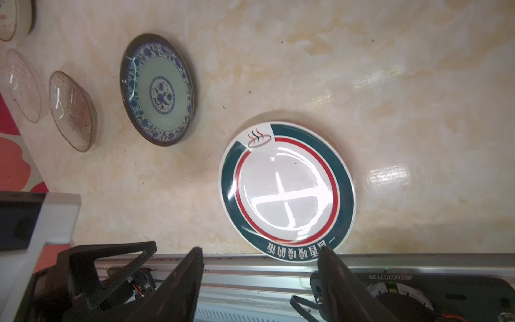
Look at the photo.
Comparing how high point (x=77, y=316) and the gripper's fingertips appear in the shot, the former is lower.
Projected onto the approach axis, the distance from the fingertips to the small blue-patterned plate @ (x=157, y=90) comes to 239 millimeters.
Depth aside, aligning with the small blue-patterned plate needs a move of 161 millimeters to the left and 43 millimeters up.
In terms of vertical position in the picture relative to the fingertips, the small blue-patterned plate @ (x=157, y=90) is further up.
